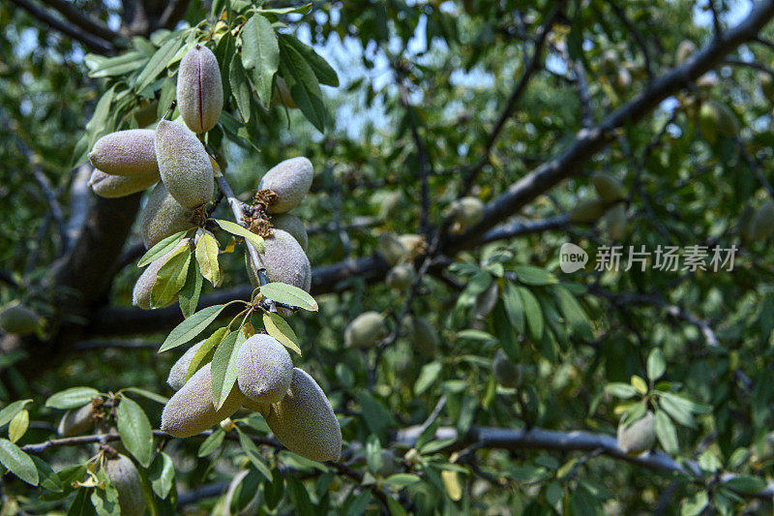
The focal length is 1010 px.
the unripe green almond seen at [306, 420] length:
4cm
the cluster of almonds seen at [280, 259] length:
17cm
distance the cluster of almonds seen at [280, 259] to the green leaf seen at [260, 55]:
11cm
